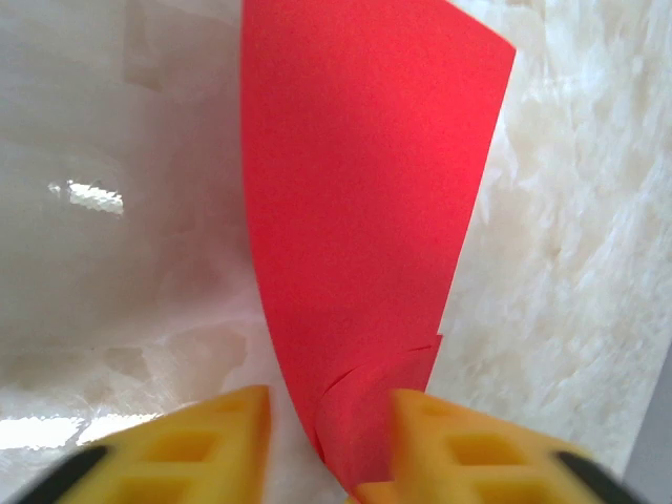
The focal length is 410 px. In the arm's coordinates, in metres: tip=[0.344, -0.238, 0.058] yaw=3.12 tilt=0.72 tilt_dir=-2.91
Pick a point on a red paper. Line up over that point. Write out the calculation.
Red paper: pixel (358, 322)
Where the gripper would land: (242, 337)
Gap right in the picture ≈ 0.028 m
Gap up in the picture ≈ 0.004 m
Picture right, in the arm's axes = (cos(yaw), sin(yaw)) = (cos(3.12), sin(3.12)) = (-1.000, 0.022)
Picture up, in the arm's axes = (-sin(yaw), cos(yaw)) = (-0.022, -1.000)
Move = gap right × picture right + gap up × picture up = 0.028 × (-1.000, 0.022) + 0.004 × (-0.022, -1.000) = (-0.028, -0.003) m
Target = tip + move = (0.344, -0.238) + (-0.028, -0.003) = (0.316, -0.241) m
Length of the move = √((-0.028)² + (-0.003)²) = 0.028 m
Already lined up (within 0.02 m)? 0.028 ≥ 0.02, so no
